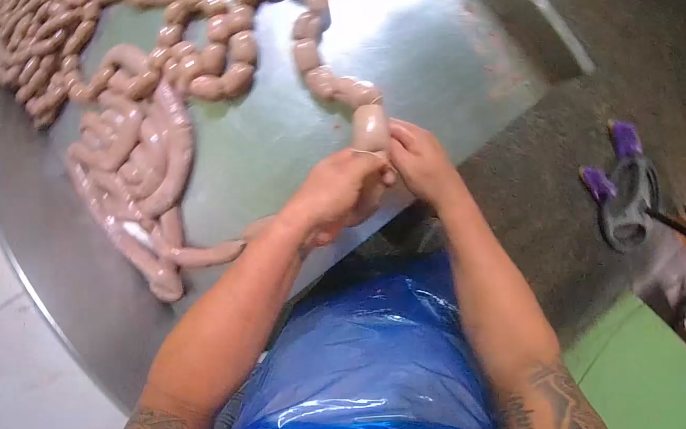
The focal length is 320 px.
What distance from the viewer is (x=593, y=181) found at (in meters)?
1.122

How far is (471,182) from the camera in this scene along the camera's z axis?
1.266 meters

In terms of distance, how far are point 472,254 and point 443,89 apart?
9.85 inches

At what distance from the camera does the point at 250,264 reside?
0.290m

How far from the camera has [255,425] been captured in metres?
0.215

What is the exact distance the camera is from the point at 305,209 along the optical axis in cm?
30.1

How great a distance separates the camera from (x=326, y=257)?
53.7 centimetres

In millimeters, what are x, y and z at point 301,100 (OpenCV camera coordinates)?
(-61, -175, 471)

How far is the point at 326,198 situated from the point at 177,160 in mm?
343

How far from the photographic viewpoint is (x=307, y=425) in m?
0.215

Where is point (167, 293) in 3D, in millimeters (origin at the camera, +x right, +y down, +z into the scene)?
(-349, 151, 561)

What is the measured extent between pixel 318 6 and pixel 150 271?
0.567m

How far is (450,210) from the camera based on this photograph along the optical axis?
0.353 meters

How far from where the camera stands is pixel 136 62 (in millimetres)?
462

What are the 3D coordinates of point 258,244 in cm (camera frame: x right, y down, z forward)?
(-7.9, 2.8, 29.6)
